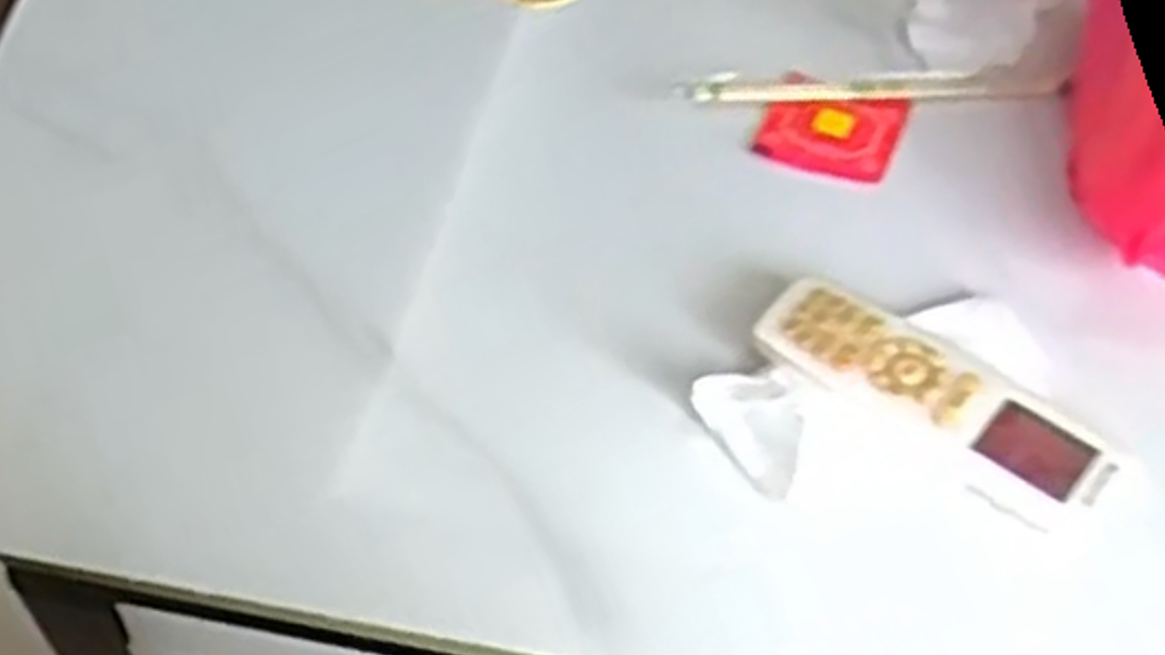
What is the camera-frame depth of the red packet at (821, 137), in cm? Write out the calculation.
Edge pixels: (750, 142), (899, 142)
Actual span across the view ~ 7.3 cm
Span in the image = 899 - 750 = 149 px
Focal length ~ 1470 px
Distance from the camera = focal length * actual span / span in the image = 1470 * 7.3 / 149 = 72.0 cm
